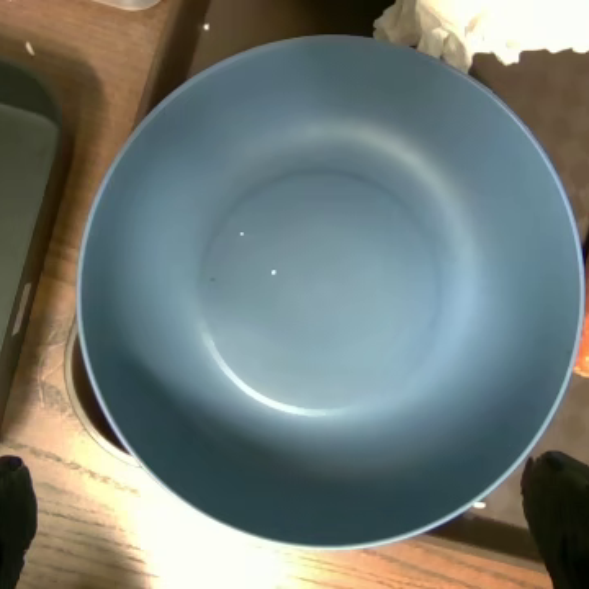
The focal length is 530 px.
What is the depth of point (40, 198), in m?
0.229
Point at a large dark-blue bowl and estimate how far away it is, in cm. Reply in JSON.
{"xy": [331, 272], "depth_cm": 25.2}
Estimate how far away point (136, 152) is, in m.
0.198
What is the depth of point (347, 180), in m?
0.250
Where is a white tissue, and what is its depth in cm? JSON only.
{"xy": [455, 30], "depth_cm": 23.4}
